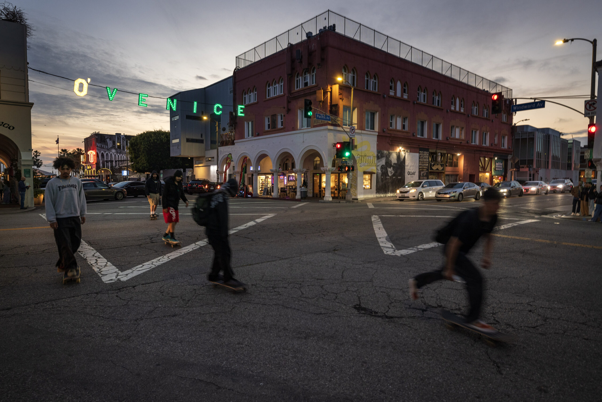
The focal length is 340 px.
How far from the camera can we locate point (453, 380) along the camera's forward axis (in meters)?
2.86

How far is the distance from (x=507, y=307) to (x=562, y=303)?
2.77 feet

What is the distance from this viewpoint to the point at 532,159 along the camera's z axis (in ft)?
212

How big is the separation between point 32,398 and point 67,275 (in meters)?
3.09

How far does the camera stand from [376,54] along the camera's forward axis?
28859 mm

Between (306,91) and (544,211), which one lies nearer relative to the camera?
(544,211)

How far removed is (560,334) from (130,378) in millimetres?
4312

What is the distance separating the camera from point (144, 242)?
8.57m

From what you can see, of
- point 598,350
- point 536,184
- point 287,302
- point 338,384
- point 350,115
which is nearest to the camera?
point 338,384

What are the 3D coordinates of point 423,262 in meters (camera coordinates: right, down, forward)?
(2.40, 1.21, 6.74)

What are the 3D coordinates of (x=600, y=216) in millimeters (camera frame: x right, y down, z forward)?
(11889, 601, 13641)

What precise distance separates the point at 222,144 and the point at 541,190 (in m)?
34.3

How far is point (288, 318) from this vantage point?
160 inches

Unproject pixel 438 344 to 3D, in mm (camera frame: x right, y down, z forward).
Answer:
(1382, 1449, 3467)

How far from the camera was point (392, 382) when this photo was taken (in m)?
2.82

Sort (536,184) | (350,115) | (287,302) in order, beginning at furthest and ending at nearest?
(536,184), (350,115), (287,302)

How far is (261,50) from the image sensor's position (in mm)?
32625

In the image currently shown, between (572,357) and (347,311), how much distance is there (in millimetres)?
2244

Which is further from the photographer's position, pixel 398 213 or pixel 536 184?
pixel 536 184

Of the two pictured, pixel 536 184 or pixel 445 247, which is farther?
pixel 536 184

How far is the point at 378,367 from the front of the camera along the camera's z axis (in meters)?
3.04

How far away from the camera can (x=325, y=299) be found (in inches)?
186

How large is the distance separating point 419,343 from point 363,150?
2551cm
